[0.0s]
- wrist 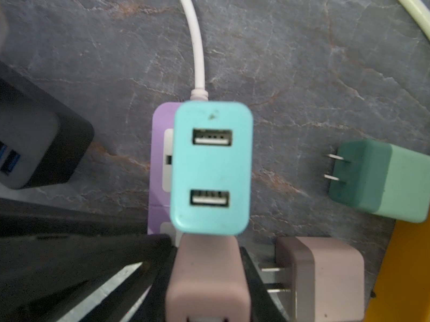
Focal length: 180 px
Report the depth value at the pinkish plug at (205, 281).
5.7 cm

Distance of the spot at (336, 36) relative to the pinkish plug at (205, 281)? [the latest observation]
17.3 cm

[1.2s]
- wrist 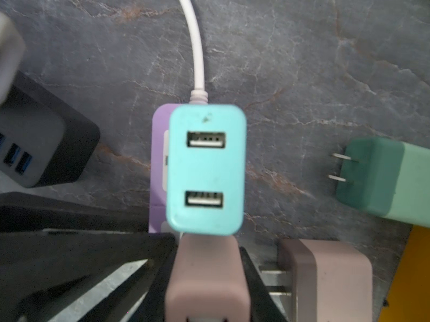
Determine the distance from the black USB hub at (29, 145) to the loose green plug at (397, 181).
21.5 cm

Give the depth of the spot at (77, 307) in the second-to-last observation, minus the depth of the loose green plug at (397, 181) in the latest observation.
2.8 cm

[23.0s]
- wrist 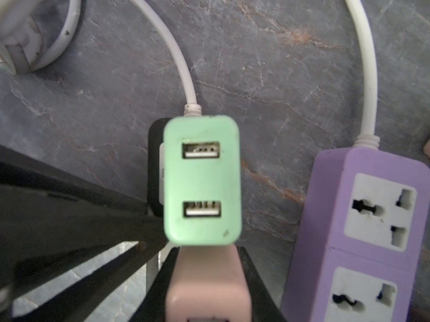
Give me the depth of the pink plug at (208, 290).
5.4 cm

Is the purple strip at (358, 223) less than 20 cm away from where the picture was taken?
yes

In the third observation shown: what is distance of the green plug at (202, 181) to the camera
5.9 cm

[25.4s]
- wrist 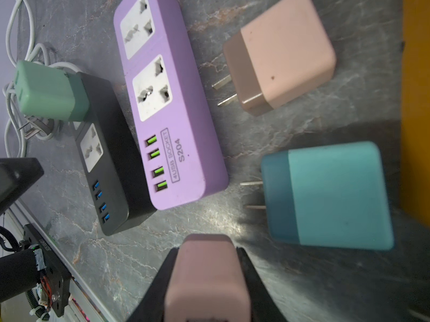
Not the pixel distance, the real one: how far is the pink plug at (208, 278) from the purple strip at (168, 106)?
9.5 cm

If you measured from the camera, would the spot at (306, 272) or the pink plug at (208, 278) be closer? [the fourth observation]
the pink plug at (208, 278)

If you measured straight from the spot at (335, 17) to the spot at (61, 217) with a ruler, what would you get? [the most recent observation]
40.0 cm

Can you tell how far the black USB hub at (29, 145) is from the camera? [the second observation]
10.6 cm

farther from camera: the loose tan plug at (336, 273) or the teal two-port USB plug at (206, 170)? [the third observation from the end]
the loose tan plug

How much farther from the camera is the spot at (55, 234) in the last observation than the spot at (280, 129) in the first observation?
16.5 cm

